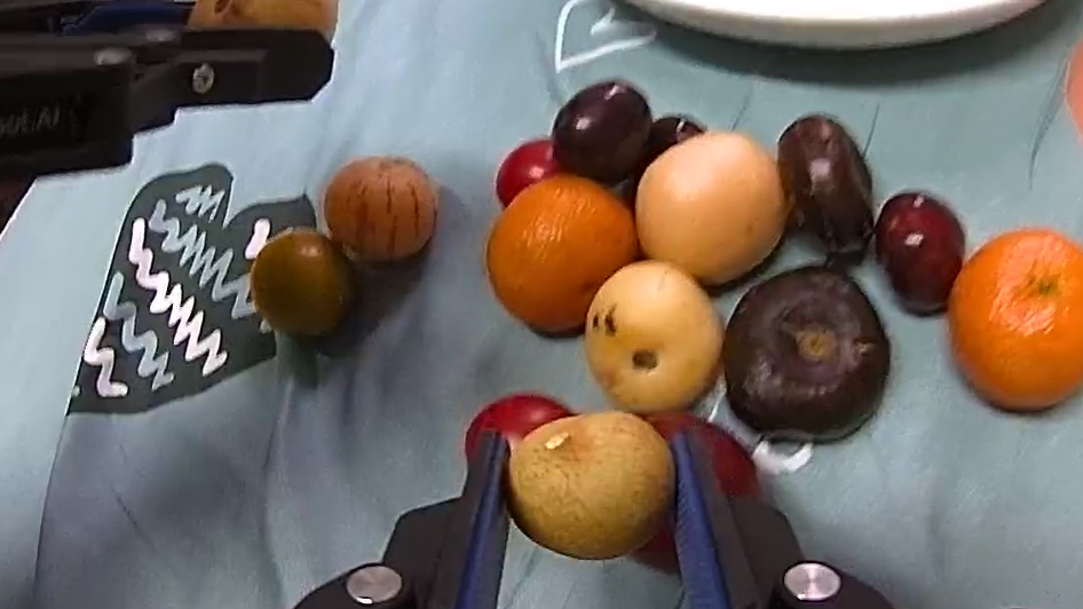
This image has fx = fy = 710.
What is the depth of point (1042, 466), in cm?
15.4
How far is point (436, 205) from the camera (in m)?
0.244
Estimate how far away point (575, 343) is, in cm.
21.2
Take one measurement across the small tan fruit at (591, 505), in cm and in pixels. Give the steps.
Physical size: about 2.4 cm
Edge pixels: (591, 413), (591, 559)
Size in pixels = 559 - 413 = 146 px
